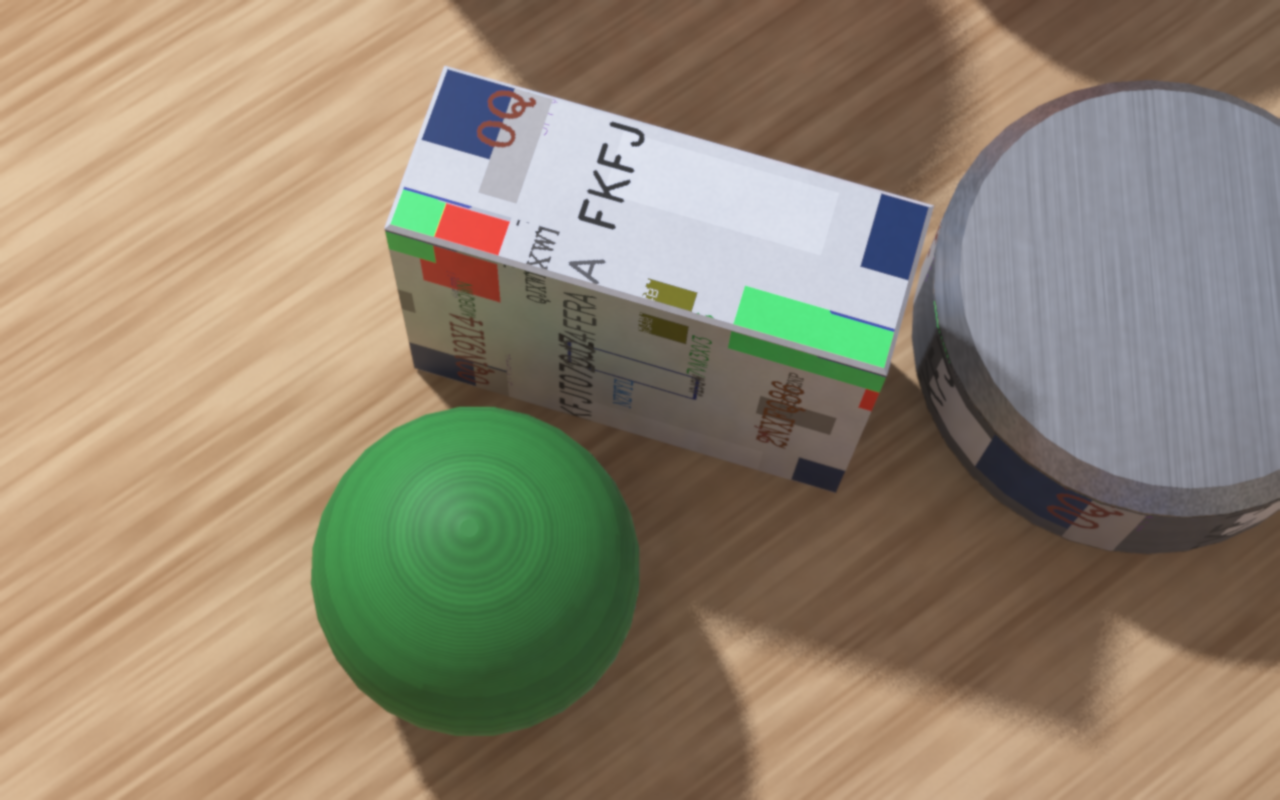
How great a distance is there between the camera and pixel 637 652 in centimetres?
39.1

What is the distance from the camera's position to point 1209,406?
37.3 centimetres

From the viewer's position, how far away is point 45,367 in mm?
405

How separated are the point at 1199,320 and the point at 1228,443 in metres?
0.023

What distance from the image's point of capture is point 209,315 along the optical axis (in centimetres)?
40.9

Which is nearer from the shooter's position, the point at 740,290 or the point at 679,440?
the point at 740,290

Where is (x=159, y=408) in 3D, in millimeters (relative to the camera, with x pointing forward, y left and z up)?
(403, 92, -2)

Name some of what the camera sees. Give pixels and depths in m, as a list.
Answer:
- box [650,278]: 0.339 m

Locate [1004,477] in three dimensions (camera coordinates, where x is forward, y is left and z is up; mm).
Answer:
(386, -67, -14)

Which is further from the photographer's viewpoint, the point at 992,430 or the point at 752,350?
the point at 992,430

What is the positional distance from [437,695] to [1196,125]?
0.174 meters

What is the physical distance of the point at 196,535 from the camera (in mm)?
396

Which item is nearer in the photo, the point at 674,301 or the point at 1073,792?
the point at 674,301

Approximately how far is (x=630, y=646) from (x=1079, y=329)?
10.0cm

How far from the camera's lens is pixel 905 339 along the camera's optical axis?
0.412 m

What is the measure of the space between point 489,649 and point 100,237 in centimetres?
13.2

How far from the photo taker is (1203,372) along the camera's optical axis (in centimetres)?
37.5

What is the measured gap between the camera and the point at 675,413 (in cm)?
38.5
